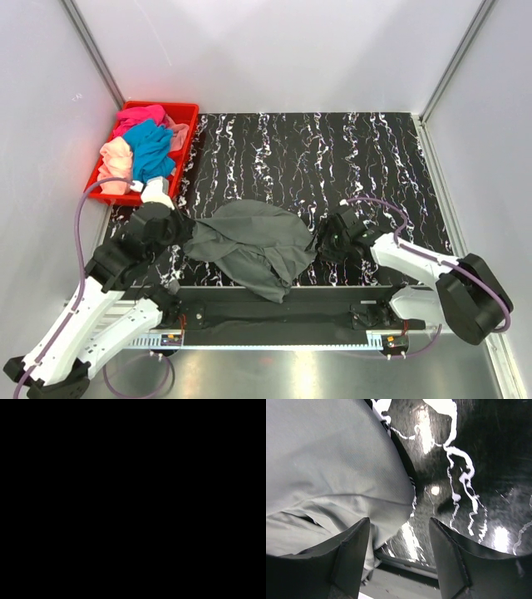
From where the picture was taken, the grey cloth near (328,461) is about 15.6 centimetres away.
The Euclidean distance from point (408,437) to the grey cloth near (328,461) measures 8.1 centimetres.
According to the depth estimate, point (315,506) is 20.5 centimetres from the camera.
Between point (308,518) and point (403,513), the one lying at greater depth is point (308,518).
